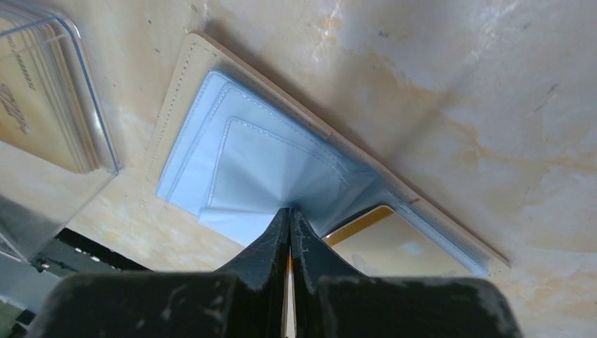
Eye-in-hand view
Comparing how far the spot at pixel (523,217) and the spot at pixel (227,191) are from the camera, the nearer is the spot at pixel (523,217).
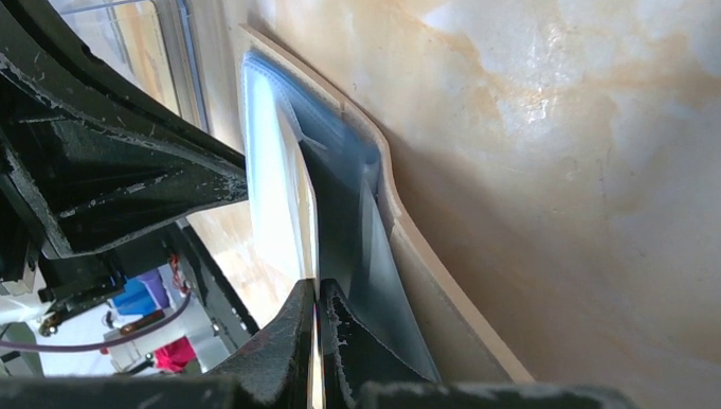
Comparing how far the spot at pixel (533,56) and the spot at pixel (216,75) are from the camera, the nearer is the spot at pixel (533,56).
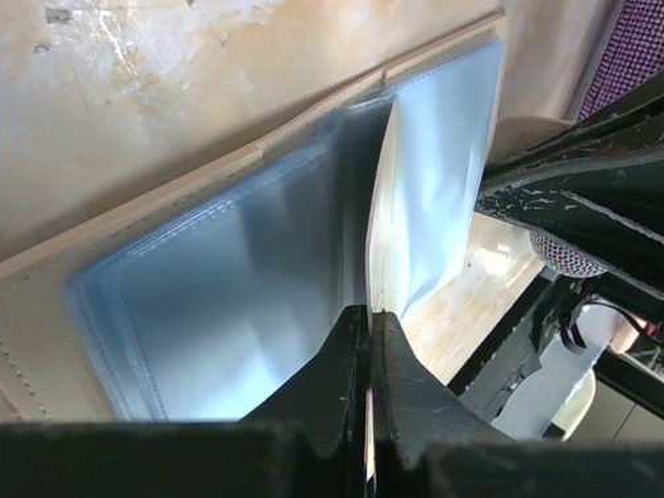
Comparing how far the spot at pixel (264,188) and the spot at pixel (546,159) are from the camera, the nearer is the spot at pixel (264,188).
